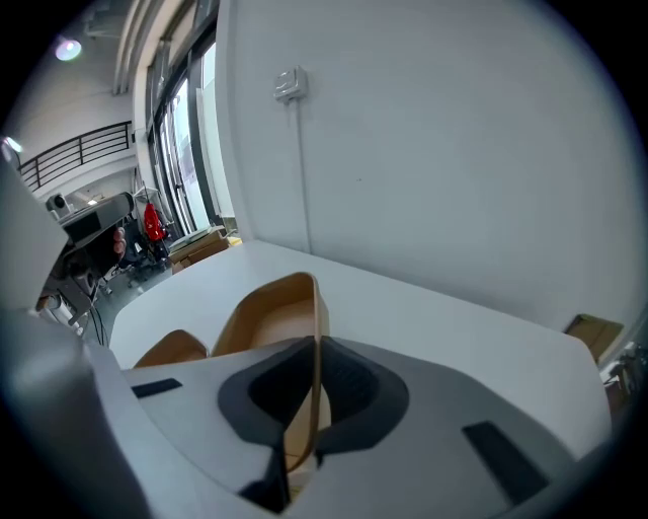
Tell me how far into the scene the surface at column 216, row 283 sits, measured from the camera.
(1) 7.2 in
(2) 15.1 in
(2) 15.1 in
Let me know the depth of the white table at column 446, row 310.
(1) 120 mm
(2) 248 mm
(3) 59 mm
(2) 248 mm
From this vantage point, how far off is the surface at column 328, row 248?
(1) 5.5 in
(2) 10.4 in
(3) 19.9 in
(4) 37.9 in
(3) 19.9 in
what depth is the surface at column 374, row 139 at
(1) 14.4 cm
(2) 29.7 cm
(2) 29.7 cm
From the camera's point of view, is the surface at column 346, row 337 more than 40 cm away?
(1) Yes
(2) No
(2) No
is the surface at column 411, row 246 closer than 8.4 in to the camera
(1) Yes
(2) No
(2) No
